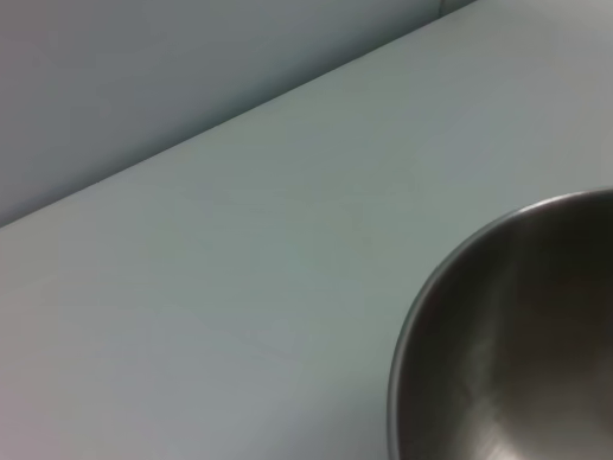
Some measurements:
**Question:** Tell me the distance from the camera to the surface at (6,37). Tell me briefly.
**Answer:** Close to 12.1 inches.

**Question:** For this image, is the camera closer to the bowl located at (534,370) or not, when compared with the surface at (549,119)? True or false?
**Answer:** true

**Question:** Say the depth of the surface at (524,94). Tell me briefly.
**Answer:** 18.0 inches, roughly.

